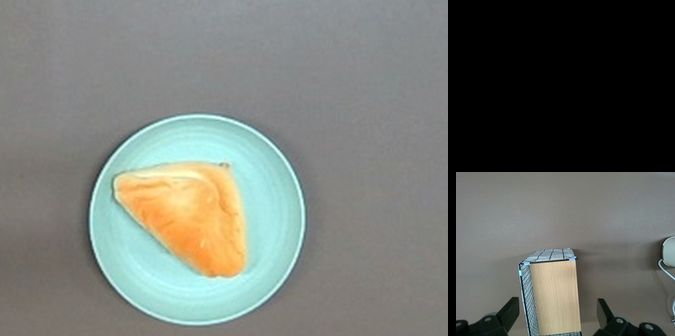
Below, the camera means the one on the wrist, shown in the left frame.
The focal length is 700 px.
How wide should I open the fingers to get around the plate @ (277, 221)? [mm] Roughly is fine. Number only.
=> 200
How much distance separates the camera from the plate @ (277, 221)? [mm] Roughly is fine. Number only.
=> 653
